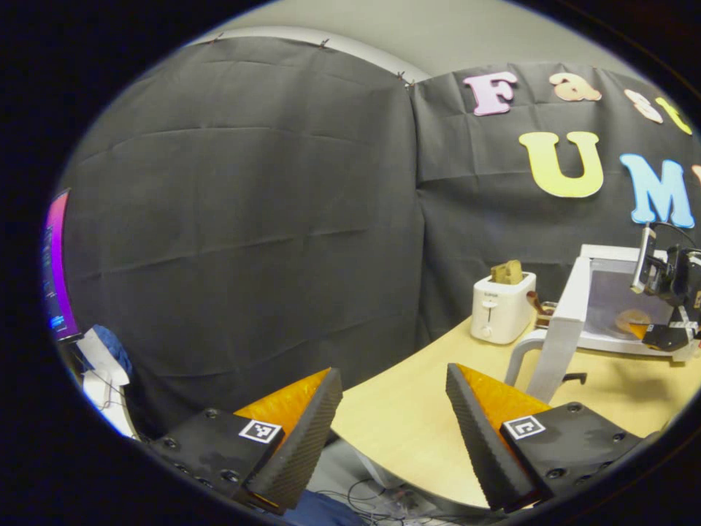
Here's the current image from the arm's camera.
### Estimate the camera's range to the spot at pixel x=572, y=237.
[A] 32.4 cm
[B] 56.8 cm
[B] 56.8 cm

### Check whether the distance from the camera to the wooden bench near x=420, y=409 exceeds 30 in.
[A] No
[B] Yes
[A] No

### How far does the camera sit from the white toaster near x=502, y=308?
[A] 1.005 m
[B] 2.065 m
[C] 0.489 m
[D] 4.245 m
[C] 0.489 m

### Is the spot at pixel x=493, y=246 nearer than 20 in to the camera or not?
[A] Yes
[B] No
[B] No

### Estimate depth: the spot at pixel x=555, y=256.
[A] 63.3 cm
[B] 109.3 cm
[A] 63.3 cm

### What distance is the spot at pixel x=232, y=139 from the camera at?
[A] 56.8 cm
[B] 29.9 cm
[A] 56.8 cm

